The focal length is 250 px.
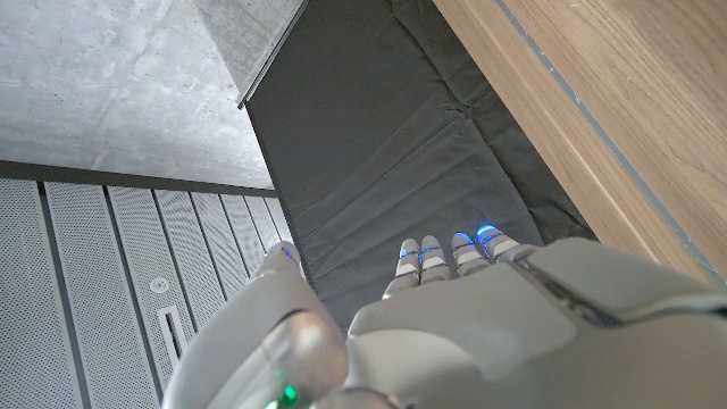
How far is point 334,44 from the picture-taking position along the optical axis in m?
0.972

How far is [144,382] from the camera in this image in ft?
3.307

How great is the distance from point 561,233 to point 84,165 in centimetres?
191.2

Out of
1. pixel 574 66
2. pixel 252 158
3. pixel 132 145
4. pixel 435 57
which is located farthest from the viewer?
pixel 252 158

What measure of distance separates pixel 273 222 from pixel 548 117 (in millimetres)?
1931

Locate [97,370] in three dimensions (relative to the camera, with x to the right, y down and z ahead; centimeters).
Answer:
(-98.2, 51.9, 92.4)

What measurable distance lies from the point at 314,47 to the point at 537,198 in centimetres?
96.8

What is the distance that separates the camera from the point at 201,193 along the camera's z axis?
65.08 inches

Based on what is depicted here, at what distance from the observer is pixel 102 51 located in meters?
0.885

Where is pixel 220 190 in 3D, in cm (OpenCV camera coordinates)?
(-102.1, -17.5, 178.7)

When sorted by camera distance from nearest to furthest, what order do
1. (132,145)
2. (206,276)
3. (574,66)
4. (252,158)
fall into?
(574,66) < (132,145) < (206,276) < (252,158)

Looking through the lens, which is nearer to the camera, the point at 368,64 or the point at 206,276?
the point at 368,64

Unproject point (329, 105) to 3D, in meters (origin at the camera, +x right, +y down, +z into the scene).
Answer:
(-0.135, -0.400, 0.977)

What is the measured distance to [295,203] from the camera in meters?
1.053

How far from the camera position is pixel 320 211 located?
0.982 meters

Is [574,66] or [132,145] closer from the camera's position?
[574,66]

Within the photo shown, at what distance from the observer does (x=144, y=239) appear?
4.155 ft

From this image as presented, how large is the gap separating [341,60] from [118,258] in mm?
1269

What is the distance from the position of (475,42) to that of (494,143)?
24.0 cm

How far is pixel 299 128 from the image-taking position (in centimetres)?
106.7

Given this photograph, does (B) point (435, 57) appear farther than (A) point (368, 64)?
No

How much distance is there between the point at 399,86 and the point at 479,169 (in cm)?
35.6

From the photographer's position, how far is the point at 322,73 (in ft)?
3.295
